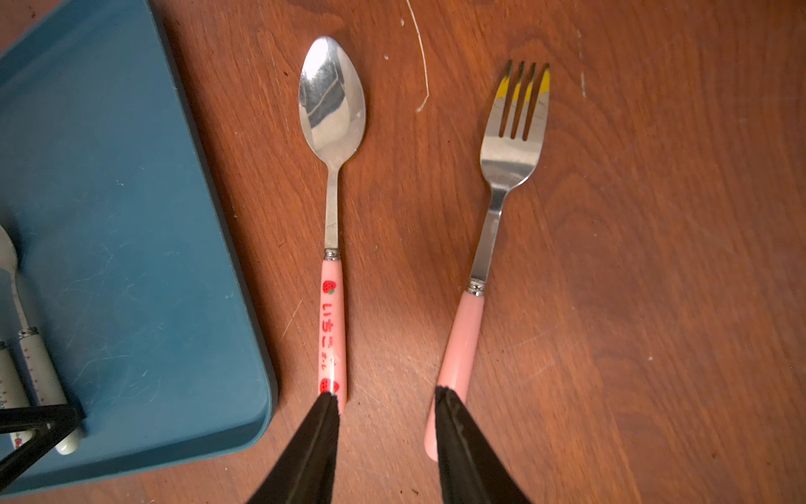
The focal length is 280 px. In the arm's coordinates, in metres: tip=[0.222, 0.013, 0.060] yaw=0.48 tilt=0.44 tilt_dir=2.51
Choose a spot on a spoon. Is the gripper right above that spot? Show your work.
Spoon: pixel (331, 93)
Spot straight below the gripper: (412, 347)
Error right in the picture ≈ -0.037 m
Error up in the picture ≈ 0.114 m
Picture right, in the arm's axes = (cos(yaw), sin(yaw)) = (cos(0.48), sin(0.48)) = (0.887, 0.462)
Picture up, in the arm's axes = (-sin(yaw), cos(yaw)) = (-0.462, 0.887)
Move = error right * picture right + error up * picture up = -0.037 * (0.887, 0.462) + 0.114 * (-0.462, 0.887) = (-0.085, 0.084) m
New position = tip + move = (0.222, 0.013) + (-0.085, 0.084) = (0.137, 0.097) m
Length of the move = sqrt((-0.085)^2 + 0.084^2) = 0.120 m
Lined up (within 0.02 m)? 0.120 >= 0.02, so no
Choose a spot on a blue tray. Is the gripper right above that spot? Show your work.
Blue tray: pixel (135, 296)
Spot straight below the gripper: (412, 347)
Error right in the picture ≈ -0.174 m
Error up in the picture ≈ 0.014 m
Picture right, in the arm's axes = (cos(yaw), sin(yaw)) = (cos(0.48), sin(0.48)) = (0.887, 0.462)
Picture up, in the arm's axes = (-sin(yaw), cos(yaw)) = (-0.462, 0.887)
Move = error right * picture right + error up * picture up = -0.174 * (0.887, 0.462) + 0.014 * (-0.462, 0.887) = (-0.161, -0.068) m
New position = tip + move = (0.222, 0.013) + (-0.161, -0.068) = (0.061, -0.055) m
Length of the move = sqrt((-0.161)^2 + (-0.068)^2) = 0.175 m
Lined up (within 0.02 m)? 0.175 >= 0.02, so no
